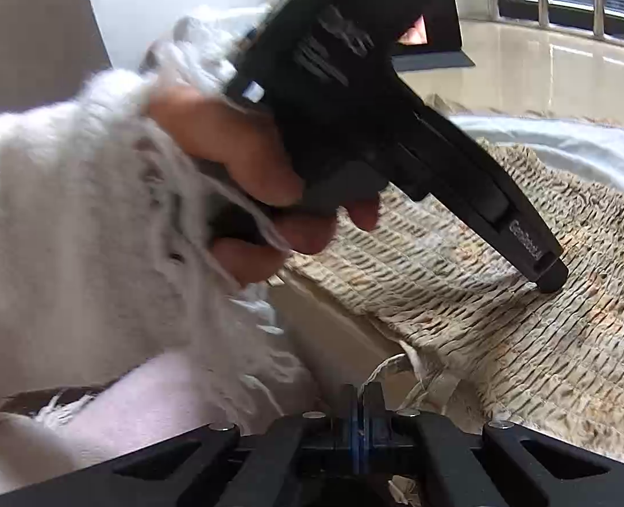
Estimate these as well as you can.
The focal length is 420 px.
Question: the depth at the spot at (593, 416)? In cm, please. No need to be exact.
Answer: about 14 cm

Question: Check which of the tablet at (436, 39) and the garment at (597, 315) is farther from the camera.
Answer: the tablet

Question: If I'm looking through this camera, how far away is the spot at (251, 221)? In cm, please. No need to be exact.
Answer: about 16 cm

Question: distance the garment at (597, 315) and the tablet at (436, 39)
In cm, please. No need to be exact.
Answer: about 58 cm

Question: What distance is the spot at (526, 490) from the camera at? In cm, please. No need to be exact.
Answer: about 6 cm

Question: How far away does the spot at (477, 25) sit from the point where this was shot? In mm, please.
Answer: about 797 mm

